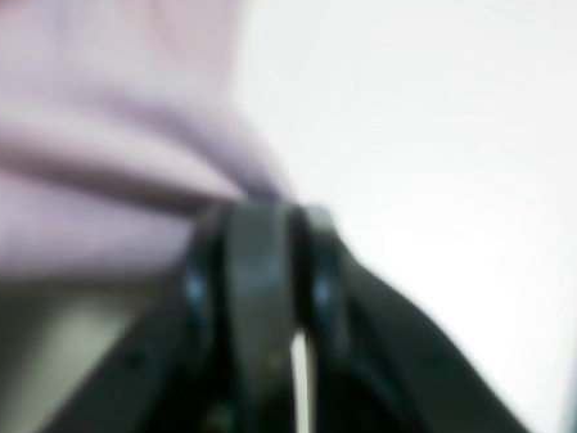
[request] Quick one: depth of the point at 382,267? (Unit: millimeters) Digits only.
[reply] 190
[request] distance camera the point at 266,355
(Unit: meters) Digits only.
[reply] 0.091
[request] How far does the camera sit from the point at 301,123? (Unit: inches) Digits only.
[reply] 7.3
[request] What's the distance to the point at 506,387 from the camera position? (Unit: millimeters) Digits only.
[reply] 199
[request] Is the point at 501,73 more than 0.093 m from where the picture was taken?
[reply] yes
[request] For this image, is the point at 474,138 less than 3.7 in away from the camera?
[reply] no
